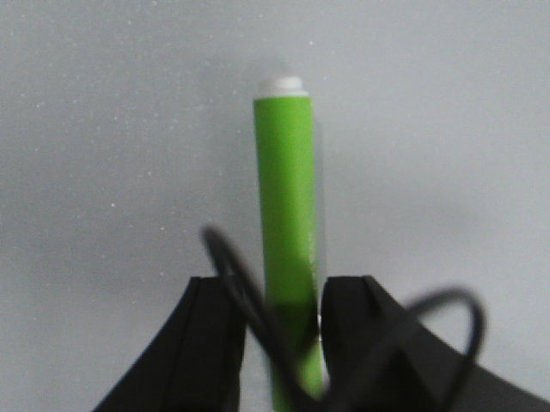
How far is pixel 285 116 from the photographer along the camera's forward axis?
0.10 meters

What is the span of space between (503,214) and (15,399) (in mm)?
154

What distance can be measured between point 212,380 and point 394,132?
0.08 m

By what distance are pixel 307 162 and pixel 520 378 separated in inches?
3.82

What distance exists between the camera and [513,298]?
12.7 cm

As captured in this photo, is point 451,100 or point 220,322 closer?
point 220,322

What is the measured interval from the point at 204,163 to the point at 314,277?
4.4 cm

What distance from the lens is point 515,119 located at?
11.9cm

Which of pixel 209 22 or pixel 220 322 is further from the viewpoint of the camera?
pixel 209 22

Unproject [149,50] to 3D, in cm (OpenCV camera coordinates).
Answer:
(-3.3, -3.9, 11.4)

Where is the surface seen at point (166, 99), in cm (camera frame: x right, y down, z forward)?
(-2.9, -2.6, 11.6)

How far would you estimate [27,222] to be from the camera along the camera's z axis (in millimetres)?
120

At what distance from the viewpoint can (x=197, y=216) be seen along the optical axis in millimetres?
121

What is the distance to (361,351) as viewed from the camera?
81 mm

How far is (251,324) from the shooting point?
0.316 ft

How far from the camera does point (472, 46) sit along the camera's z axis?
11.6 cm

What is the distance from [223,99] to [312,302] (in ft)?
0.19

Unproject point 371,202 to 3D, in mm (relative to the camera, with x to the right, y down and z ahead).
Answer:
(28, 2, 121)

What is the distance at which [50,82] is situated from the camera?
0.12m

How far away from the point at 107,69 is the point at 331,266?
0.272ft
